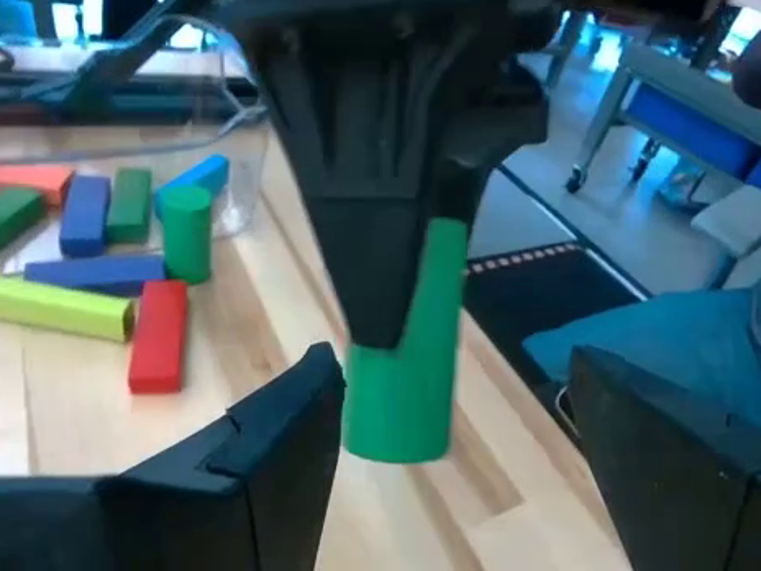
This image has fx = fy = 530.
If you counted objects on each side of the photo's vertical midline, which side's count, left or right, would leave out the red bar at 159,340? right
Along the image's horizontal, which way should someone push the green cylinder at 184,199 to move it toward the yellow-green bar at 28,302, right or left? left
Pushing the red bar at 159,340 from its left side in the image, would it travel toward the middle or the edge of the photo? the middle
Reading the photo row by row from the top, which of the red bar at 159,340 or the green cylinder at 184,199 would you reach first? the green cylinder
Which of the two gets the smaller horizontal pixel coordinate, the green cylinder at 184,199 or the yellow-green bar at 28,302? the yellow-green bar
